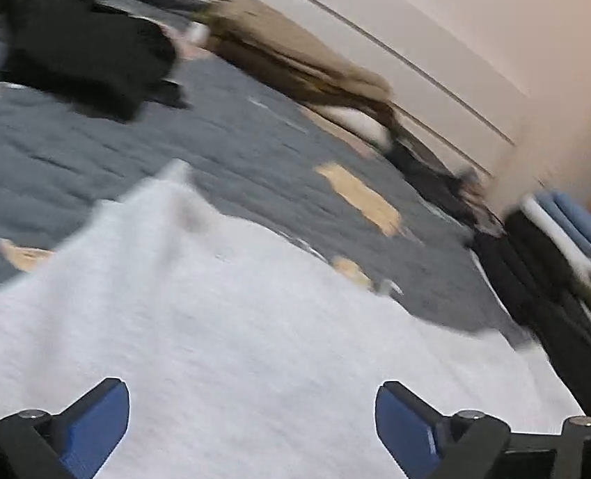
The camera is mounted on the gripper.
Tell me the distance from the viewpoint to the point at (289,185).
31.6 in
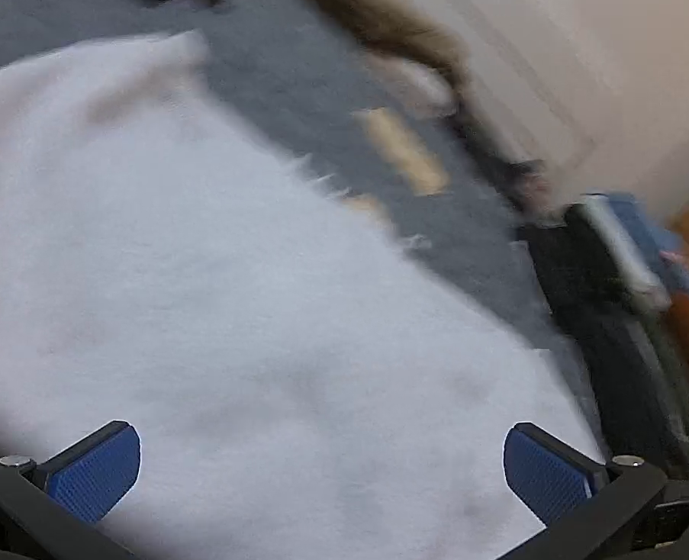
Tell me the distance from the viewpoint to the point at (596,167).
77.1 in
